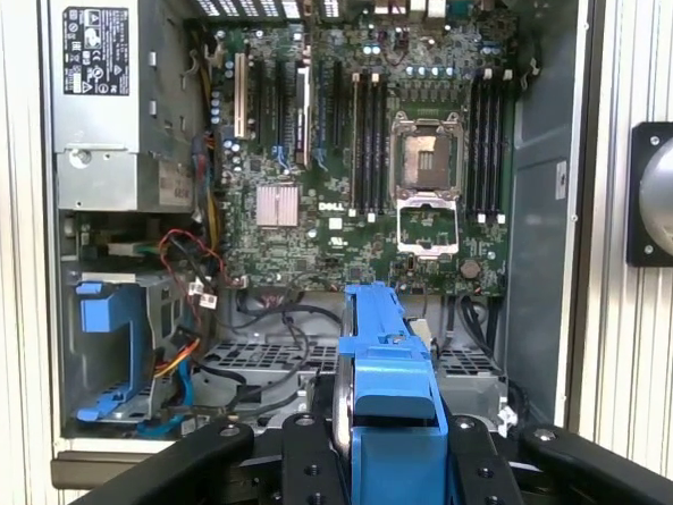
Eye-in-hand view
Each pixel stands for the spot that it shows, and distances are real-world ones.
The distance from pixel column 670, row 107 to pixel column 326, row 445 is 0.574 metres.
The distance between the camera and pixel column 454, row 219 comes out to 0.475 metres.
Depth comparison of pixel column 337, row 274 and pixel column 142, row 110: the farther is pixel column 337, row 274.
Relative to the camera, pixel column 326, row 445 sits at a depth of 0.104 metres.
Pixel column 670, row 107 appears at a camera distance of 0.491 metres.
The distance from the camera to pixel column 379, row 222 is 0.486 metres.
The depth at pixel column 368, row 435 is 0.103 metres.
